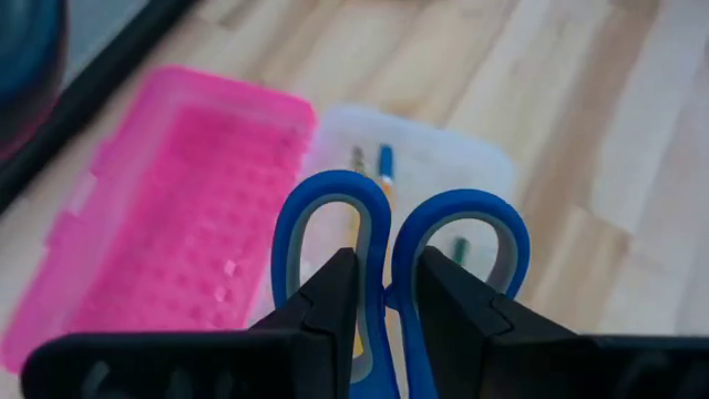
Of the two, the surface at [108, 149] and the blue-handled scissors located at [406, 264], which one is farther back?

surface at [108, 149]

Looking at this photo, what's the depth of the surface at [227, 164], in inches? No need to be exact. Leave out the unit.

11

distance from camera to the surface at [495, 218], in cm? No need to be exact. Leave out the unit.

10

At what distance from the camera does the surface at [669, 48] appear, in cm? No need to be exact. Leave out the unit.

30

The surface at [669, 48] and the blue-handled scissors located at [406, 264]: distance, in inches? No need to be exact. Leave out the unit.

14

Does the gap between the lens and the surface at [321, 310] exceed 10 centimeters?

no

